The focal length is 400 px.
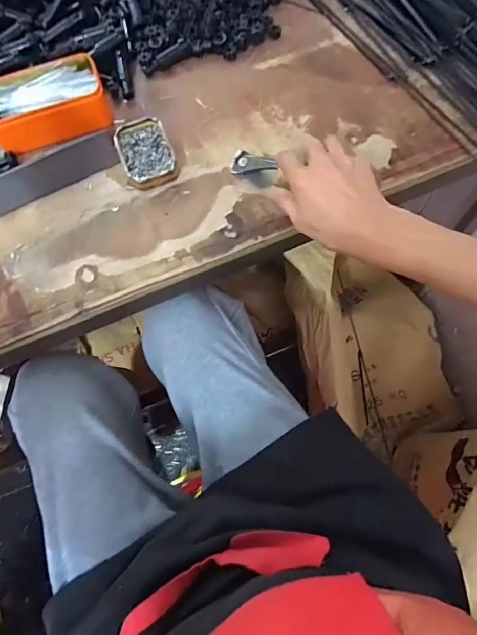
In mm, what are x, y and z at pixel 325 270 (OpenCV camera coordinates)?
(174, -95, 810)

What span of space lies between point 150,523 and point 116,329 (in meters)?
0.738

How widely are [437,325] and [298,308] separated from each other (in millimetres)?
342

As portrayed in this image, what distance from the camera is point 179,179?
1.578ft

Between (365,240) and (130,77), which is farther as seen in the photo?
(130,77)

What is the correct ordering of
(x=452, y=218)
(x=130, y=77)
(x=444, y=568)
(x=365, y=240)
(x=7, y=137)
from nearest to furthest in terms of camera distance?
(x=365, y=240)
(x=444, y=568)
(x=7, y=137)
(x=130, y=77)
(x=452, y=218)

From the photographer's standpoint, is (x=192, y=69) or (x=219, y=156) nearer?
(x=219, y=156)

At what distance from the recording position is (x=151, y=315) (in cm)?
52.1

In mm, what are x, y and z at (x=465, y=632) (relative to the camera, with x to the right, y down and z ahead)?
(109, 151, 193)

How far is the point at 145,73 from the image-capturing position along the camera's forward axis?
21.09 inches

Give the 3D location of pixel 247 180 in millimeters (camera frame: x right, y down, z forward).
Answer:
(10, -160, 471)

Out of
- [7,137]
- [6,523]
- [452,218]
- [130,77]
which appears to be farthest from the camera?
[6,523]

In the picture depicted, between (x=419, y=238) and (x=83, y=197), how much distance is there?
374mm

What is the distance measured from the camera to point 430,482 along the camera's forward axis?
0.832 m

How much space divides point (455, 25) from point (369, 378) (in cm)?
70.5

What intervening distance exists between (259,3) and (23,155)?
1.244 feet

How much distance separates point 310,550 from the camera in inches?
16.02

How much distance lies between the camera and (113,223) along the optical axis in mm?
469

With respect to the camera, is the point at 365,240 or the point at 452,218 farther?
the point at 452,218

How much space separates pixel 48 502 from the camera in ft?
1.483

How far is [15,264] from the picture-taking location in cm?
45.6

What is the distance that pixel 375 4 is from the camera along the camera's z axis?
53.7cm

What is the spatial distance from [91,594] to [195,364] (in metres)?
0.263
